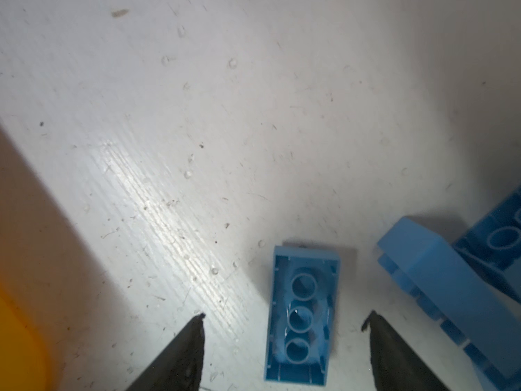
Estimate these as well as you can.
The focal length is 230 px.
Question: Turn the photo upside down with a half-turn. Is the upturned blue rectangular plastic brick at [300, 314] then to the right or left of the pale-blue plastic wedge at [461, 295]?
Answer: right

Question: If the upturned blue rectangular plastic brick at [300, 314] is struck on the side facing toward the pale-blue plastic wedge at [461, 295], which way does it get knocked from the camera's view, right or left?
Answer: left

